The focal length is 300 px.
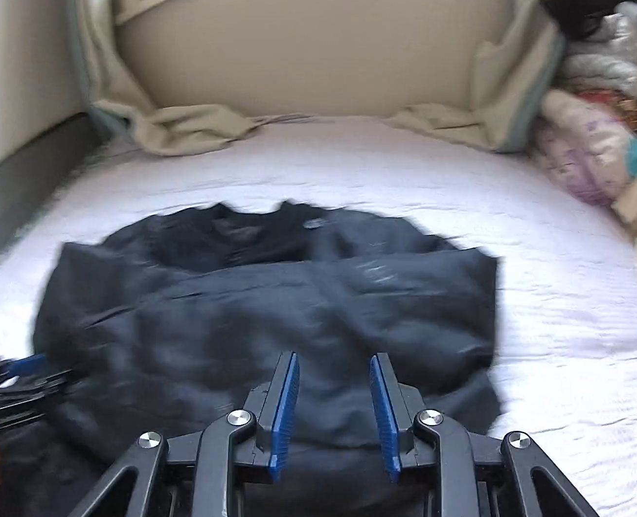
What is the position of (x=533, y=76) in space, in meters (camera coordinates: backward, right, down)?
(-0.436, 0.441, -0.402)

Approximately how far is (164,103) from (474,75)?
904mm

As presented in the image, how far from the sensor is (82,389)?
0.173 m

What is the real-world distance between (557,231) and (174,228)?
0.528 m

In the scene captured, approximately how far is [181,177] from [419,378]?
1.948 ft

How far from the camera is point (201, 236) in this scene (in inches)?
14.06

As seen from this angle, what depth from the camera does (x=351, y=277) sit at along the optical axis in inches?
8.01

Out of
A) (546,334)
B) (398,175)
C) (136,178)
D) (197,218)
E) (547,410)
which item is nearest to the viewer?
(547,410)

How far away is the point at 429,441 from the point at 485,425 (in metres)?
0.122

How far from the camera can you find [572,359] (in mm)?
194

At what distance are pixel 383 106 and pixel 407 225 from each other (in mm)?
593

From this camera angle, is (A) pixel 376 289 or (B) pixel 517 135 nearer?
(A) pixel 376 289

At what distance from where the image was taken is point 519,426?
0.541 ft

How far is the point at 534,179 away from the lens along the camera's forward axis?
459 millimetres

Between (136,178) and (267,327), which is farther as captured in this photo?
(136,178)

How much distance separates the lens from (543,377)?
7.48 inches

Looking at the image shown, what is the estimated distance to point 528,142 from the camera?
0.536m

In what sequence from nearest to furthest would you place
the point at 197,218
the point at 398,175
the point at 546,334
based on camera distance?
the point at 546,334 → the point at 197,218 → the point at 398,175

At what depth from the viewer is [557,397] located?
172 millimetres

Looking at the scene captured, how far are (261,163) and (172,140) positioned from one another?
34.1cm

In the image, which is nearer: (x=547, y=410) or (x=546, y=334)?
(x=547, y=410)

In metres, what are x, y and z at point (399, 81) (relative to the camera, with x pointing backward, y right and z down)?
(-0.691, 0.208, -0.474)

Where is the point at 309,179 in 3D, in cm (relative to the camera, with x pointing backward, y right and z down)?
(-49.9, -1.6, -13.2)
